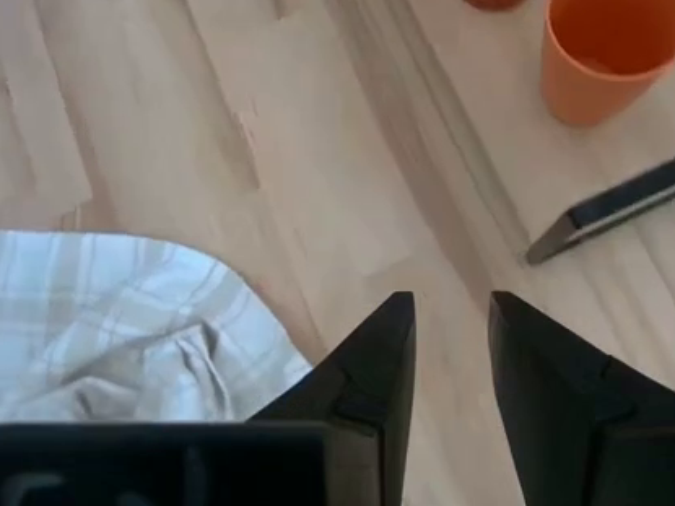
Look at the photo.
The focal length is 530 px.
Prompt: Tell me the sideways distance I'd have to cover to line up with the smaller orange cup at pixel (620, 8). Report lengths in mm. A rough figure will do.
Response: right 118mm

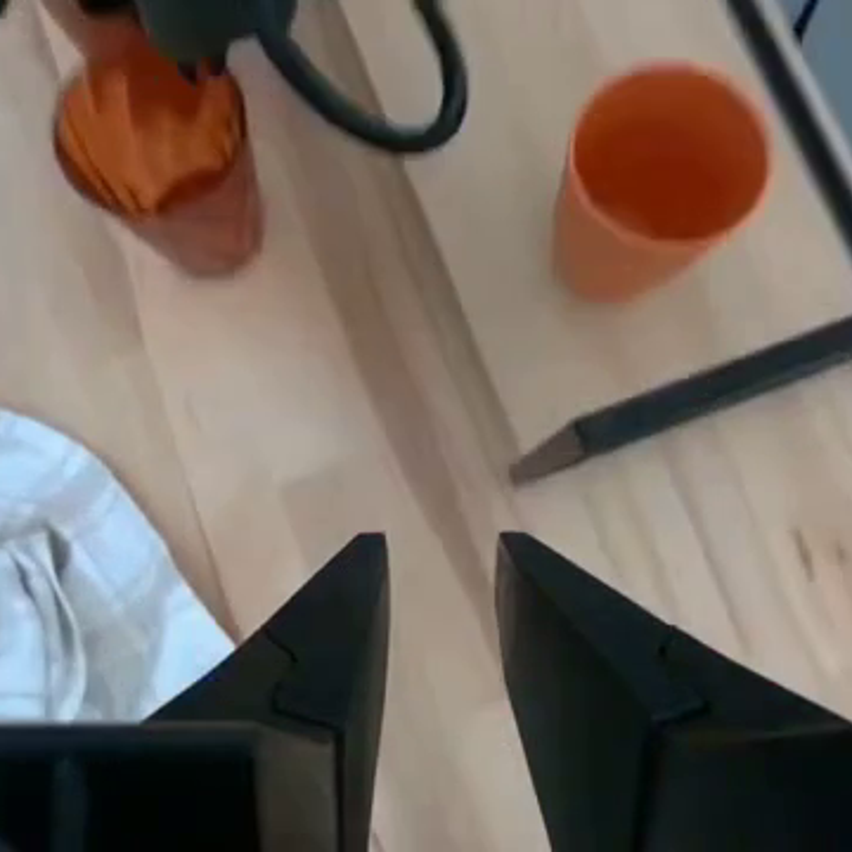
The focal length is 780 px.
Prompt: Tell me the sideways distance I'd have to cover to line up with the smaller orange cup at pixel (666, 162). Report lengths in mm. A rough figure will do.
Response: right 119mm

